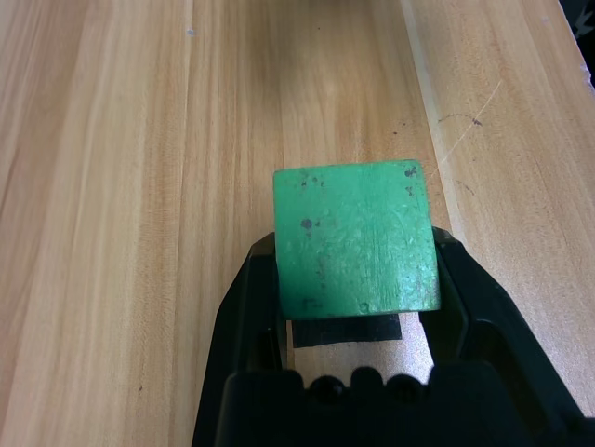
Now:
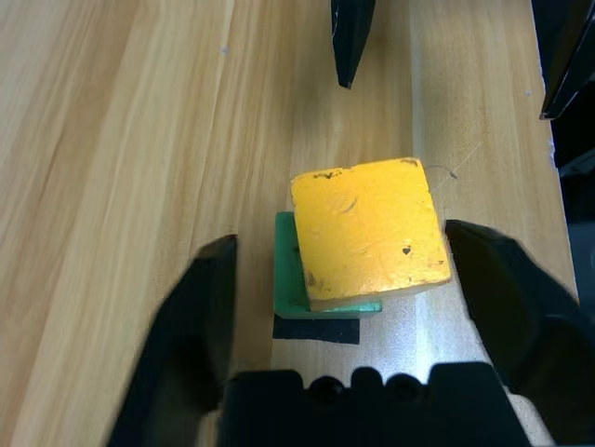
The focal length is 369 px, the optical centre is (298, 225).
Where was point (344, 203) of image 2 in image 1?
moved
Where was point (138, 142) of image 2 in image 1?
[105, 144]
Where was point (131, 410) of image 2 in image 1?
on the gripper
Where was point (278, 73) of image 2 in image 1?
[254, 45]
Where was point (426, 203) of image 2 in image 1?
moved
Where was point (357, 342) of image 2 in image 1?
[399, 336]
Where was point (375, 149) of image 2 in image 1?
[378, 108]
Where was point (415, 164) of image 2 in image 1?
moved
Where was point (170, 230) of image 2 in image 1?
[153, 238]
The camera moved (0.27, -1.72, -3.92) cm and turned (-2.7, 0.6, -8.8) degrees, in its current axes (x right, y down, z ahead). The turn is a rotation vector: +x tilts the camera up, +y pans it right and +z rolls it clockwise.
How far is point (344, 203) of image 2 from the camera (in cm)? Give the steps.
In image 1: it moved, so can't triangulate
Depth ≈ 12.0 cm
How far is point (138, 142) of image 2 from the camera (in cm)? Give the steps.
In image 1: (105, 144)
Lens distortion: small
Corrected for the turn = (105, 144) rotated by (2.7, -0.6, 8.8) degrees = (114, 96)
Parallax in y = 96 - 142 = -46 px
Pixels from centre = 96 - 225 = -129 px
Depth = (focal length * move down - pixels from centre * move ahead) / parallax = (369 * (-1.72) - (-129) * (-3.92)) / (-46) = (-634.68 - 505.68) / (-46) = -1140.36 / (-46) = 24.8 cm
